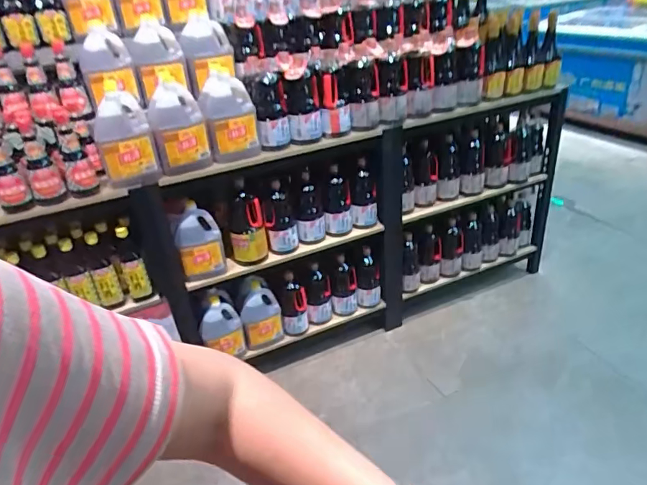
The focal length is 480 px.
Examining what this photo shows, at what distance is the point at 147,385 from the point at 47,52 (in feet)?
4.597

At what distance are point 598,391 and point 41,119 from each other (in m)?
1.814

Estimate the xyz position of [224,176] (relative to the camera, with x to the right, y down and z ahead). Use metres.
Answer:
(-0.289, -0.192, 1.406)

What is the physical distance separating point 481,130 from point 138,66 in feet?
3.780

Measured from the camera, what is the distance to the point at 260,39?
150.7cm

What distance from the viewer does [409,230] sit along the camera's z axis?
1820 millimetres

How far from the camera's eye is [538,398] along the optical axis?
1.548 m

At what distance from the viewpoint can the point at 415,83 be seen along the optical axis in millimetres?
1443

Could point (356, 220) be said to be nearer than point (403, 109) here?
No

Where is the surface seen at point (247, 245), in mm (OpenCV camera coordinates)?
(-244, 9, 1548)

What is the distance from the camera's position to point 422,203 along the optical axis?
178.4 centimetres

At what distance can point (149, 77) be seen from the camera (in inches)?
53.83

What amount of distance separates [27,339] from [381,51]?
1.387m

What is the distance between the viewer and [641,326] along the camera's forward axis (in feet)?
5.967

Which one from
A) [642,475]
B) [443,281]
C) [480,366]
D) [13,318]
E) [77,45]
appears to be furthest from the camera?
[443,281]

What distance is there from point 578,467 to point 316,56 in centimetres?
143.2

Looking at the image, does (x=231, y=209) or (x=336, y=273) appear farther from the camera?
(x=336, y=273)

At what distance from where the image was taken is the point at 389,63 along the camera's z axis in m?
1.388

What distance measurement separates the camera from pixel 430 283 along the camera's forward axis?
6.531ft

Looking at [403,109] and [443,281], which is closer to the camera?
[403,109]

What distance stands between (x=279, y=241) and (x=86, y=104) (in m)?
0.706

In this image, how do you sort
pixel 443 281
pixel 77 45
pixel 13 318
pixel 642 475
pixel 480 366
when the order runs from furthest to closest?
pixel 443 281, pixel 480 366, pixel 77 45, pixel 642 475, pixel 13 318

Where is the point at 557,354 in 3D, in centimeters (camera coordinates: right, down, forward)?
(82.5, 39.3, 169.0)
